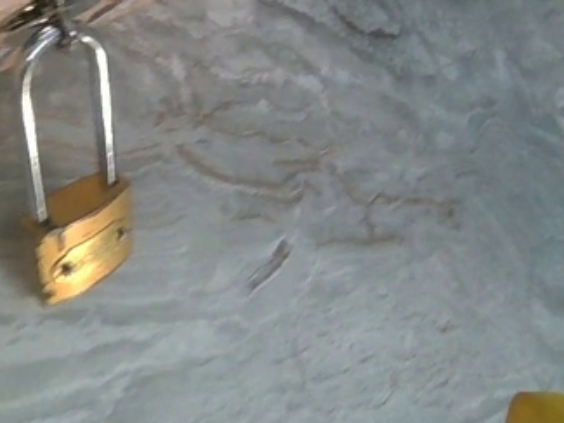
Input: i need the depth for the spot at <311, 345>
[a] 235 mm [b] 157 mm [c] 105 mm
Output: a
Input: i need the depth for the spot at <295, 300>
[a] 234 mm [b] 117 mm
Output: a
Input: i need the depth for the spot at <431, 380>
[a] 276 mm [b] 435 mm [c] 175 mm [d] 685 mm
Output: a
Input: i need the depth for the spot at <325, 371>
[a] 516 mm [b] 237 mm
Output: b
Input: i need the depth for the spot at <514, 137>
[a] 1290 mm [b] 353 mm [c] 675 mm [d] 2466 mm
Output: b
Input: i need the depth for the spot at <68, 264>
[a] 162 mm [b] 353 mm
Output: a
